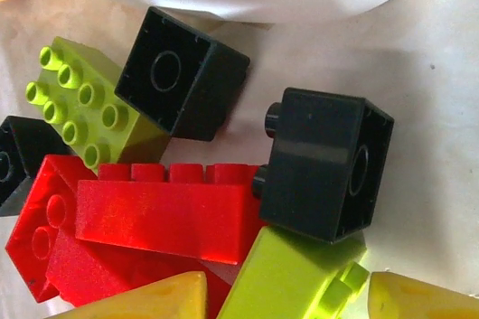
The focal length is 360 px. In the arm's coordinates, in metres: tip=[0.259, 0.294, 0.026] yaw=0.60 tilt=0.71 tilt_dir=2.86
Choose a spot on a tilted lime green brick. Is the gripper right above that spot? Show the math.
Tilted lime green brick: at (278, 314)
Spot straight below the gripper: (289, 289)
Gap right in the picture ~ 0.005 m, ignoring height (the point only appears left of the landing spot because of the viewpoint)
Gap up in the picture ~ -0.001 m
Picture right, in the arm's axes = (cos(yaw), sin(yaw)) = (cos(0.60), sin(0.60)) = (0.825, 0.565)
Picture up, in the arm's axes = (-sin(yaw), cos(yaw)) = (-0.565, 0.825)
Move = gap right * picture right + gap up * picture up = 0.005 * (0.825, 0.565) + (-0.001) * (-0.565, 0.825) = (0.005, 0.002) m
Target = tip + move = (0.259, 0.294) + (0.005, 0.002) = (0.264, 0.296) m
Length of the move = sqrt(0.005**2 + 0.002**2) = 0.005 m
Lined up (within 0.02 m)? 0.005 < 0.02, so yes
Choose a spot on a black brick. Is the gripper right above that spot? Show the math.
Black brick: at (324, 161)
Spot straight below the gripper: (289, 289)
Gap right in the picture ~ 0.016 m
Gap up in the picture ~ 0.033 m
Picture right, in the arm's axes = (cos(yaw), sin(yaw)) = (cos(0.60), sin(0.60)) = (0.825, 0.565)
Picture up, in the arm's axes = (-sin(yaw), cos(yaw)) = (-0.565, 0.825)
Move = gap right * picture right + gap up * picture up = 0.016 * (0.825, 0.565) + 0.033 * (-0.565, 0.825) = (-0.005, 0.036) m
Target = tip + move = (0.259, 0.294) + (-0.005, 0.036) = (0.254, 0.330) m
Length of the move = sqrt((-0.005)**2 + 0.036**2) = 0.036 m
Lined up (within 0.02 m)? 0.036 >= 0.02, so no
